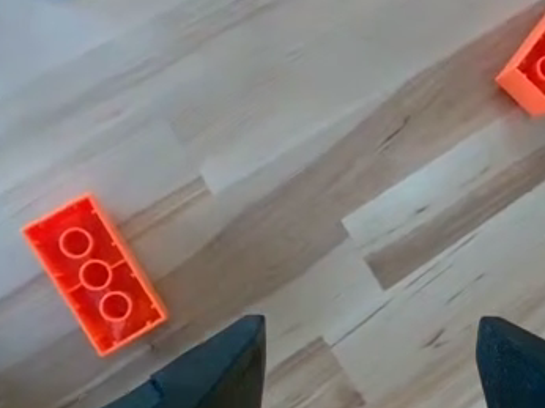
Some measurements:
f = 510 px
Across the image, toward the orange-red block at 104,287, which way does the orange block at 539,76 need to go? Left or right?
Answer:
Left.
Can you confirm whether the orange-red block at 104,287 is narrower than 8 cm?
Answer:
Yes.
On the screen, which way vertically is the orange block at 539,76 from the orange-red block at 104,287? Up or down?
Answer:
Up.
